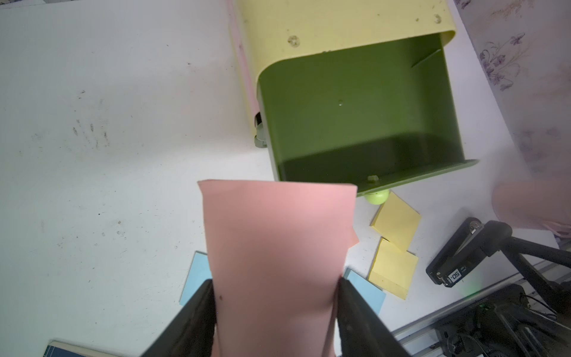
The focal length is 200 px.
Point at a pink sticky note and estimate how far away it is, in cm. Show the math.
Position in the image: (280, 234)
Edges: (210, 268), (343, 268)
Size in pixels = 343 - 210 = 133 px
Actual size: about 5.8 cm
Distance = focal length * actual size / size in pixels = 200 * 5.8 / 133 = 8.7 cm
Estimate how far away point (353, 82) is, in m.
0.234
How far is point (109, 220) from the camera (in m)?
0.322
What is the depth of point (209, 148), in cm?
35.9
